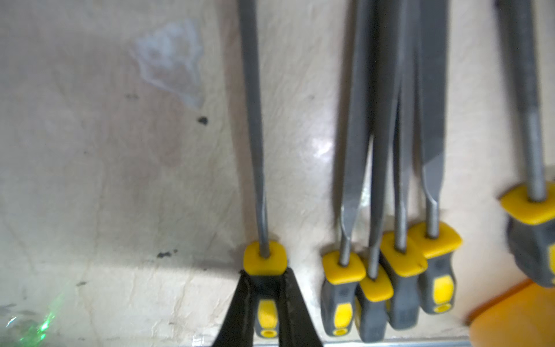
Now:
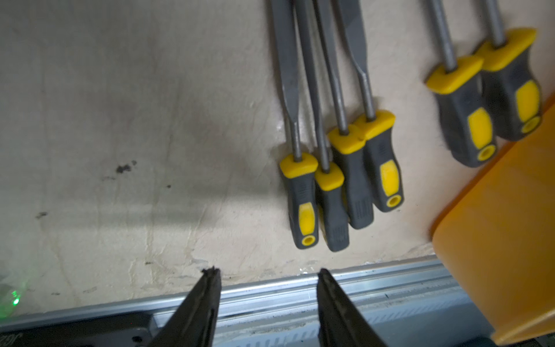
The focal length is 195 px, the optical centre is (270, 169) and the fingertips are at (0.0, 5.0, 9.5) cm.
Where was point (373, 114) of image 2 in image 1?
[436, 233]
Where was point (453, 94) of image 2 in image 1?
[537, 226]
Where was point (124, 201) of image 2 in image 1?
[160, 278]
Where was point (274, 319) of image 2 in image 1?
out of view
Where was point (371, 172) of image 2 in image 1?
[423, 282]
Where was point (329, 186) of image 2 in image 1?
[375, 298]
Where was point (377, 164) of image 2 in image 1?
[431, 277]
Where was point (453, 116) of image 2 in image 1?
[529, 241]
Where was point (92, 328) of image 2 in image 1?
out of view
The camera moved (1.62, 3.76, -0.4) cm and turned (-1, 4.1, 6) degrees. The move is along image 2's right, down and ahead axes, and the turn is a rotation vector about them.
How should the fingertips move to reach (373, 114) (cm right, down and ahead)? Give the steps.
Same point in image 1: (436, 233)
Lens distortion: small
Without the rotation = (436, 233) rotated by (1, -4.1, -6) degrees = (418, 210)
Parallax in y = 210 − 114 = 96 px
Pixels from centre = 210 − 169 = 41 px
Depth = (focal length × move down − pixels from centre × move ahead) ÷ parallax = (195 × 3.76 − 41 × (-0.4)) ÷ 96 = (733.2 − (-16.4)) ÷ 96 = 749.6 ÷ 96 = 7.8 cm
Right of the camera = (x − centre x) × depth ÷ focal length = (373 − 270) × 7.8 ÷ 195 = 4.1 cm
Down from the camera = (y − centre y) × depth ÷ focal length = (114 − 169) × 7.8 ÷ 195 = -2.2 cm
Offset = (right, down, depth) − fingertips = (4.1, -2.2, 7.8) − (0.0, 5.0, 9.5) = (4.1, -7.2, -1.7) cm
Would the fingertips close on that exact spot? no
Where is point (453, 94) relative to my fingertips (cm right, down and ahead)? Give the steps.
Same point in image 1: (537, 226)
Lens distortion: small
Without the rotation = (537, 226) rotated by (1, -4.1, -6) degrees = (503, 193)
Parallax in y = 193 − 94 = 99 px
Pixels from centre = 193 − 169 = 24 px
Depth = (focal length × move down − pixels from centre × move ahead) ÷ parallax = (195 × 3.76 − 24 × (-0.4)) ÷ 99 = (733.2 − (-9.6)) ÷ 99 = 742.8 ÷ 99 = 7.5 cm
Right of the camera ≈ 7.1 cm
Down from the camera ≈ -2.7 cm
Offset = (right, down, depth) − fingertips = (7.1, -2.7, 7.5) − (0.0, 5.0, 9.5) = (7.1, -7.7, -2.0) cm
Would the fingertips close on that exact spot? no
